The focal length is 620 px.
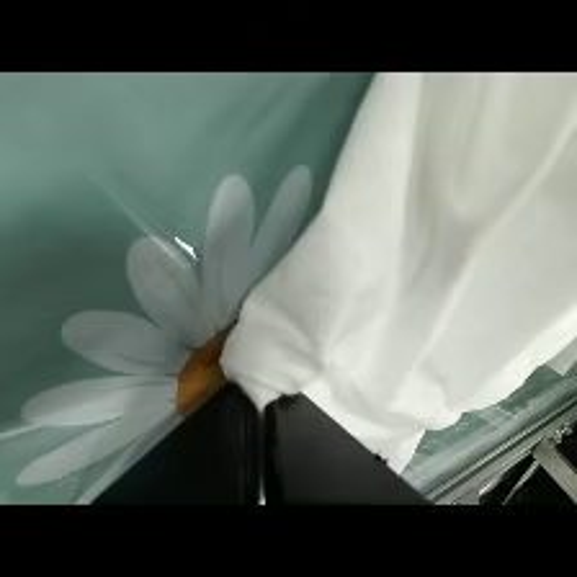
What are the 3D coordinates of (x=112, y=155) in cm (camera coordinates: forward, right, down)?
(10.5, -2.7, -2.4)

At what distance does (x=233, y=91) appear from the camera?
0.113m

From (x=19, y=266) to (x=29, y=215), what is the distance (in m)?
0.010

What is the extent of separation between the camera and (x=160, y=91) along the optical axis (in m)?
0.104

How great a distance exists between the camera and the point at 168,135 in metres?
0.110

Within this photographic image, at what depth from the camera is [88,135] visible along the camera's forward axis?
0.330ft

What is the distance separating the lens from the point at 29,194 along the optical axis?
0.329ft

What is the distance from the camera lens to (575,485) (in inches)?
21.64

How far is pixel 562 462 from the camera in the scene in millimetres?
554

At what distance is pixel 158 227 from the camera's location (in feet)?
0.396

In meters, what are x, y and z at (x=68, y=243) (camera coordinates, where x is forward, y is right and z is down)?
(0.110, -0.036, -0.010)

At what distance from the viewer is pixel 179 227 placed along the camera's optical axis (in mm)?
124

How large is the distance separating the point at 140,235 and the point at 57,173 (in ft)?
0.072

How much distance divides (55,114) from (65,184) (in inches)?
0.48

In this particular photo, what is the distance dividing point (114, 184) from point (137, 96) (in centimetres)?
1.6

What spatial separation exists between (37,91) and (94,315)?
47 millimetres

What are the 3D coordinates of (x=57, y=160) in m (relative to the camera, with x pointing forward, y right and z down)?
(0.100, -0.034, -0.022)
